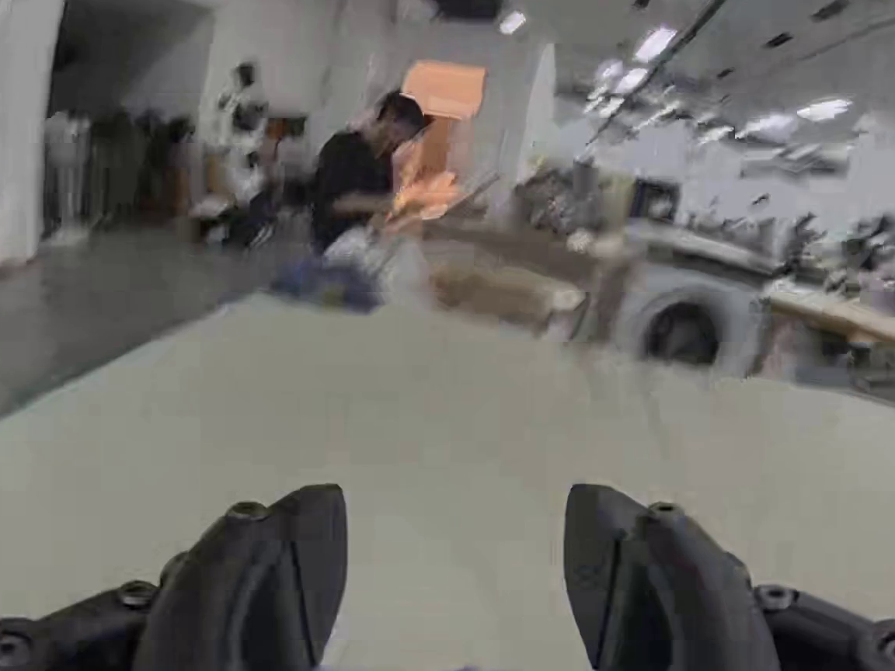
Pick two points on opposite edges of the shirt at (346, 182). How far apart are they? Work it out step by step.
Actual size: about 42.9 cm
Endpoints: (311, 226), (373, 149)
Size in the image = sqrt((373 - 311)^2 + (226 - 149)^2) = 99 px
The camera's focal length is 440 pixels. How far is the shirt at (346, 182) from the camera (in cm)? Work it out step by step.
Distance from the camera = focal length * actual size / size in the image = 440 * 42.9 / 99 = 190.7 cm
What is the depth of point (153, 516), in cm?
38.1
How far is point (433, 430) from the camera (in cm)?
66.9
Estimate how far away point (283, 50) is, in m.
5.097
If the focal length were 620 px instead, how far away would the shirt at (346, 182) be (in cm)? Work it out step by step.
Distance from the camera = focal length * actual size / size in the image = 620 * 42.9 / 99 = 268.7 cm
